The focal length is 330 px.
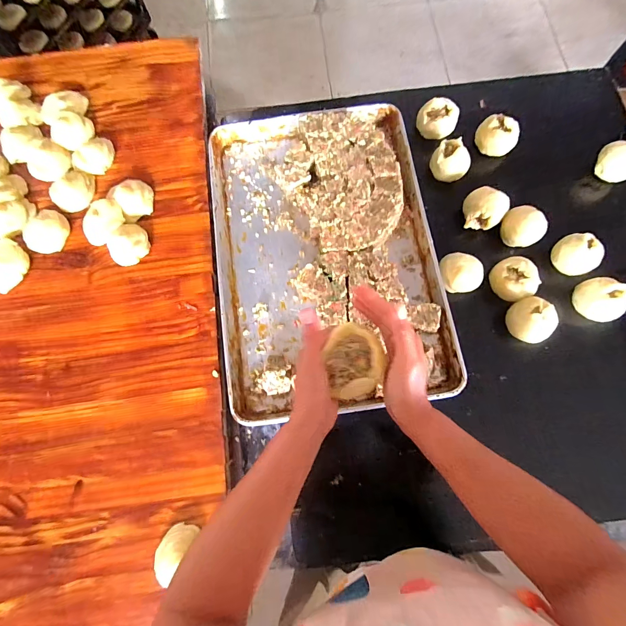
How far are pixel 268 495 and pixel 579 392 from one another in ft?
1.98

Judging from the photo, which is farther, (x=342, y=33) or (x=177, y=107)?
(x=342, y=33)

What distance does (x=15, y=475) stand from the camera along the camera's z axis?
1.804ft

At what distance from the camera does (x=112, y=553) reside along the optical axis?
51.4 cm

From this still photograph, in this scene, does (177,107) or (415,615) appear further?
(177,107)

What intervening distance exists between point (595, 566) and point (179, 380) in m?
0.57

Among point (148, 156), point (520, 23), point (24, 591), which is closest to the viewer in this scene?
point (24, 591)

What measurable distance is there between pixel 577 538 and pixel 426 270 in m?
0.45

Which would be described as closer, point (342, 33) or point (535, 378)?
point (535, 378)

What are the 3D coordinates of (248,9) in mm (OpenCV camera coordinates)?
(-360, -1697, 1835)

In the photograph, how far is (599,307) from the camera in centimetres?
59.3

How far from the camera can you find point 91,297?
61.7cm

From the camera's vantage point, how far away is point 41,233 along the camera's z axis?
2.106 feet

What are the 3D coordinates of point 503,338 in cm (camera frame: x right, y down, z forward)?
(36.0, 4.8, 62.1)

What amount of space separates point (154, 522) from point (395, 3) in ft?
7.90

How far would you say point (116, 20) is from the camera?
1480mm

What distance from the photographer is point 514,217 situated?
2.056 ft

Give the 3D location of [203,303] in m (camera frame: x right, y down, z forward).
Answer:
(-0.205, -0.018, 0.611)

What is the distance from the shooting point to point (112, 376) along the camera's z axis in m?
0.58

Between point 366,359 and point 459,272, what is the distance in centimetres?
32.8

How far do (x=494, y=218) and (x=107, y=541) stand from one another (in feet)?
2.84

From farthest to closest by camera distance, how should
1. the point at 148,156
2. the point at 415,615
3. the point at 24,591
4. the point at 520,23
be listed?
1. the point at 520,23
2. the point at 148,156
3. the point at 24,591
4. the point at 415,615

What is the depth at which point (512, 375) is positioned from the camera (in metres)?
0.61
